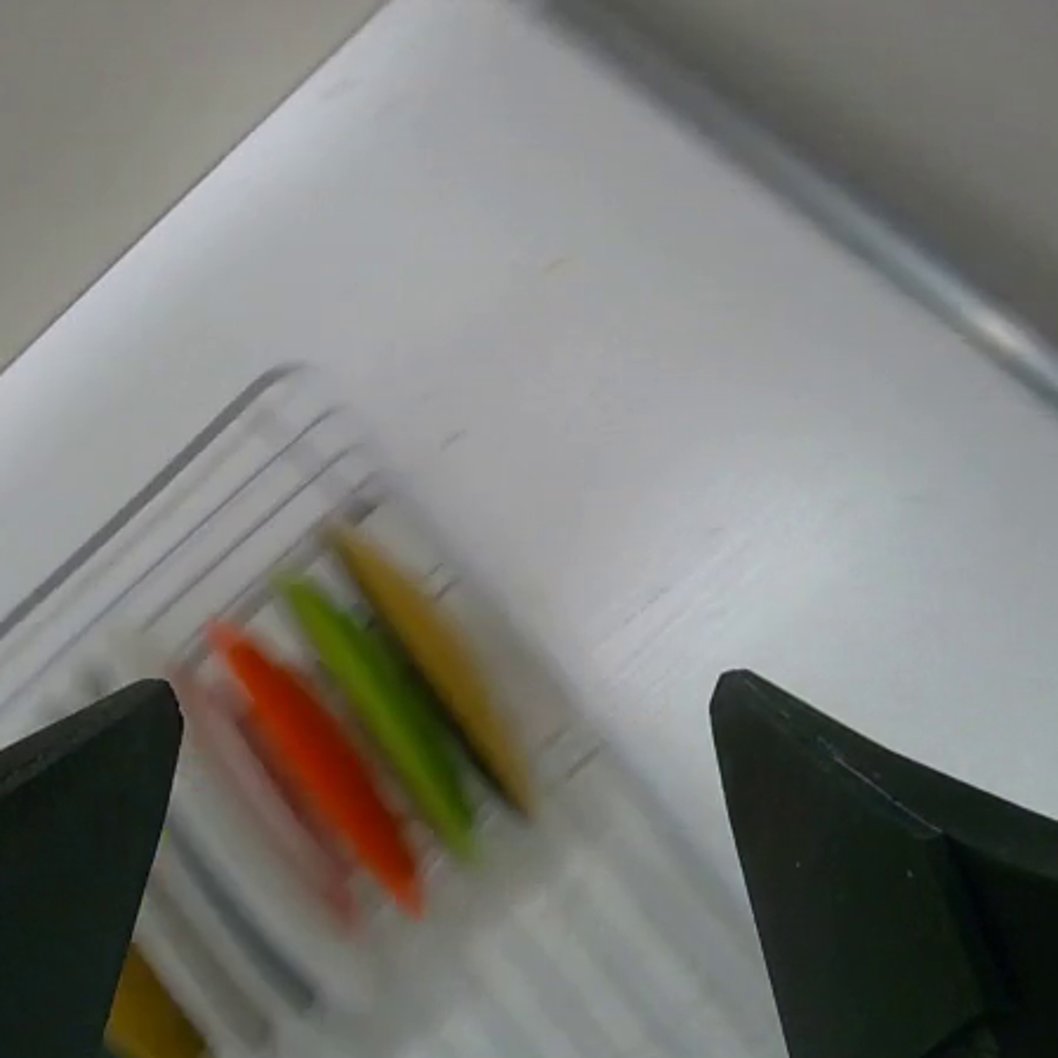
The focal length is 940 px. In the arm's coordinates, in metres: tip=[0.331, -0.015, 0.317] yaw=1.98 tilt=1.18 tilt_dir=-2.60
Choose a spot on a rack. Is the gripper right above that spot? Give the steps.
Rack: at (578, 983)
Going straight down, the gripper lands at: (668, 789)
Gap right in the picture: about -0.046 m
Gap up in the picture: about -0.083 m
Picture right, in the arm's axes = (cos(yaw), sin(yaw)) = (cos(1.98), sin(1.98)) = (-0.398, 0.917)
Picture up, in the arm's axes = (-sin(yaw), cos(yaw)) = (-0.917, -0.398)
Move = gap right * picture right + gap up * picture up = -0.046 * (-0.398, 0.917) + (-0.083) * (-0.917, -0.398) = (0.094, -0.009) m
Goal = tip + move = (0.331, -0.015) + (0.094, -0.009) = (0.425, -0.024) m
Distance to move = sqrt(0.094^2 + (-0.009)^2) = 0.094 m
Lined up (within 0.02 m)? 0.094 >= 0.02, so no
